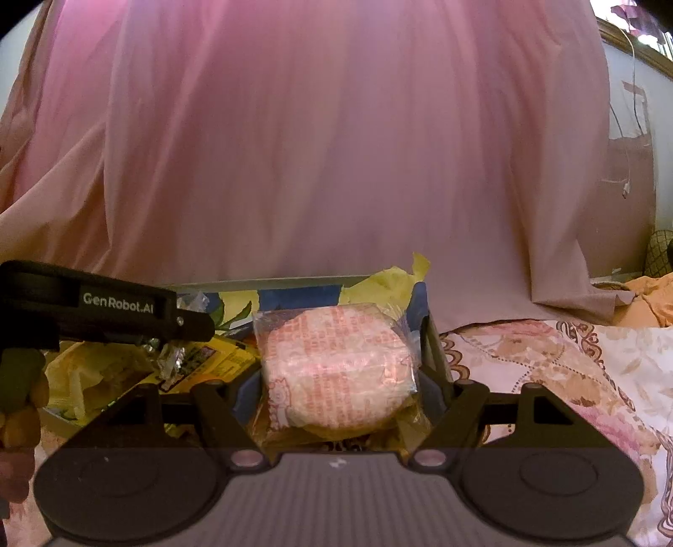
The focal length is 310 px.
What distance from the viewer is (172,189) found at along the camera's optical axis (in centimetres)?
37.1

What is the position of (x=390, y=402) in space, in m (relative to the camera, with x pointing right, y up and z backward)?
(0.020, -0.043, -0.116)

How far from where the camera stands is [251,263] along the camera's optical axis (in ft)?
1.230

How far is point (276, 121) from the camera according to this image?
330 mm

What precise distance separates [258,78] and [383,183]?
0.216 metres

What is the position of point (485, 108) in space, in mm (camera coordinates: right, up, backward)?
(215, 269, -360)

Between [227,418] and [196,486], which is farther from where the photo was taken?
[227,418]

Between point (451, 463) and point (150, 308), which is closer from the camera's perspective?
point (451, 463)

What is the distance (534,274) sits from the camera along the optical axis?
39.4cm

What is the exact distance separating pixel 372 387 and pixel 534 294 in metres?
0.389

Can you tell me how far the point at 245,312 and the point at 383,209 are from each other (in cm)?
20.4

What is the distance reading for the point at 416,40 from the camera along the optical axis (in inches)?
10.98

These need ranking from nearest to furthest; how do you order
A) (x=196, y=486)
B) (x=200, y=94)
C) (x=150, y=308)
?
(x=196, y=486), (x=150, y=308), (x=200, y=94)

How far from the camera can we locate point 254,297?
1.172 feet

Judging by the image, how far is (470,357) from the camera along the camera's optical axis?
217mm

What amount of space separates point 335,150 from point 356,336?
26.8 centimetres

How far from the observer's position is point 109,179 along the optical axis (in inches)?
10.90

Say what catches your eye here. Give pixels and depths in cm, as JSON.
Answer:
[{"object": "pink-printed bun", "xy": [337, 362], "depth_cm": 12.4}]
